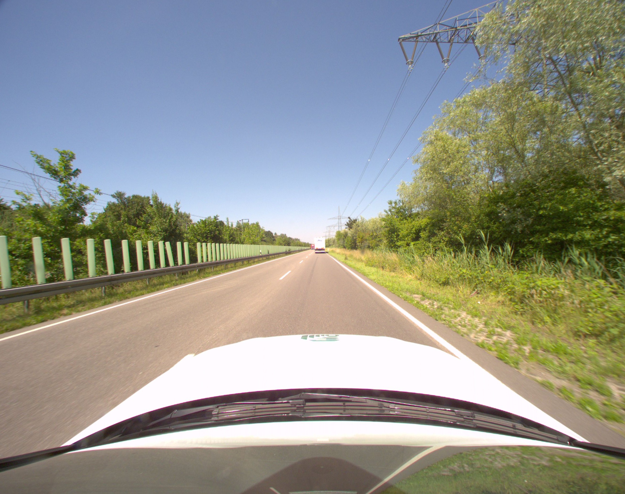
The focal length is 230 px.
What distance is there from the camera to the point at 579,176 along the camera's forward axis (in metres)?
9.03

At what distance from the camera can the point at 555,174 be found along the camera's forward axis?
857cm

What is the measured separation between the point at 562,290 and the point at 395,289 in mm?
3896

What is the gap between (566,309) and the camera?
4.21 metres

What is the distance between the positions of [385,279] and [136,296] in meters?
9.38

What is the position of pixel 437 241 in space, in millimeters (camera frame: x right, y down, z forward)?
(6887, -262, 13413)

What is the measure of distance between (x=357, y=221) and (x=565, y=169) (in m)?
35.7

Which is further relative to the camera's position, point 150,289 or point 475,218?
point 475,218

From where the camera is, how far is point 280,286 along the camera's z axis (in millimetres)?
9151

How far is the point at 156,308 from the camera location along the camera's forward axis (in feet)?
20.3

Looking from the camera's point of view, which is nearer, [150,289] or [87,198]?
[150,289]

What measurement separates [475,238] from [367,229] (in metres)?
32.7

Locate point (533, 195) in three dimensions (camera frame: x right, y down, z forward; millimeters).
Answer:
(7611, -1736, 8229)

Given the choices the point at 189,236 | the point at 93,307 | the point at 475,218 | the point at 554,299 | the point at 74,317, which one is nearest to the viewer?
the point at 554,299

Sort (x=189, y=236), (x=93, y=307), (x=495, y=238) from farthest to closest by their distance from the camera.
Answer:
(x=189, y=236) > (x=495, y=238) > (x=93, y=307)

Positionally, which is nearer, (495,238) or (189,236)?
(495,238)

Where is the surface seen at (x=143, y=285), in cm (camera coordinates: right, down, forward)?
(-702, 160, 946)

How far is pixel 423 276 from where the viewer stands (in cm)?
994

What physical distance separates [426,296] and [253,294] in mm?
5360

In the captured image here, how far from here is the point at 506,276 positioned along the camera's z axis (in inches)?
269

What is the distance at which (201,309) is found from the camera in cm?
585

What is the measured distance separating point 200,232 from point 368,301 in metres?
17.4

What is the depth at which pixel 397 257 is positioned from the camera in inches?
513
